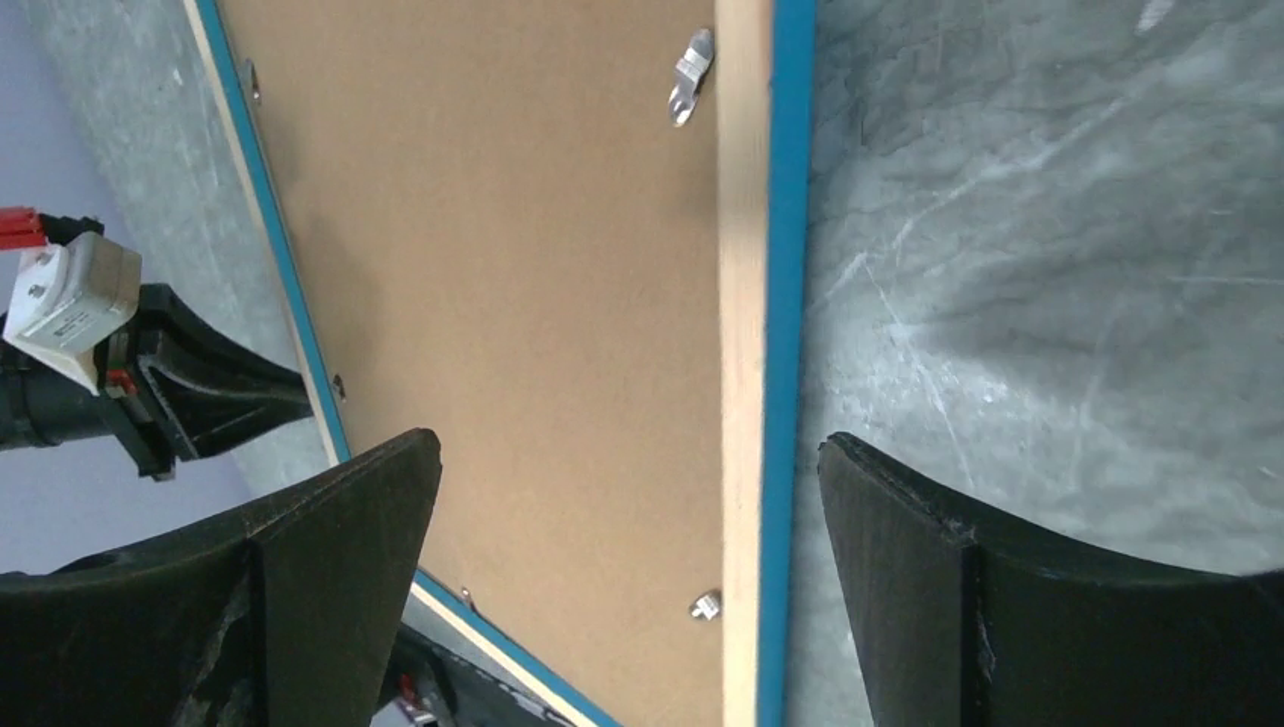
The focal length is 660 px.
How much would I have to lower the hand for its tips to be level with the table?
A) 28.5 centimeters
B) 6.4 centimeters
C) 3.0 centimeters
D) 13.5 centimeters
B
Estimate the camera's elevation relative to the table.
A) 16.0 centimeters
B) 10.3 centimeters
A
